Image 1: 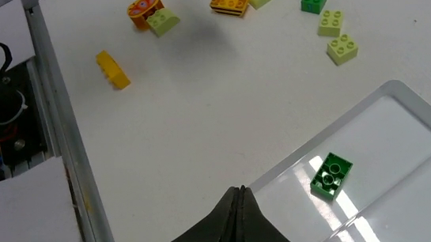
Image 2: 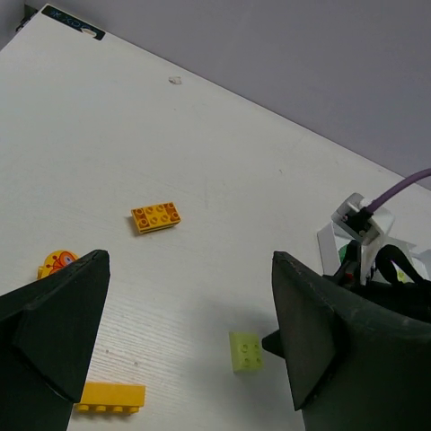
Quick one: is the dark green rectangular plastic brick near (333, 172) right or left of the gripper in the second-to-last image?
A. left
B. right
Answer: B. right
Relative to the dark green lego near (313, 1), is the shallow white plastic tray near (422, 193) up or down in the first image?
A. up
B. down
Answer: B. down
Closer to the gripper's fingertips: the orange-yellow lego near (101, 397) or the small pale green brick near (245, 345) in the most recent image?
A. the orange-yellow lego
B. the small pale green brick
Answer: A. the orange-yellow lego
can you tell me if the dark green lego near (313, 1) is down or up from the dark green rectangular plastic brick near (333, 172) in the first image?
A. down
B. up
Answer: B. up
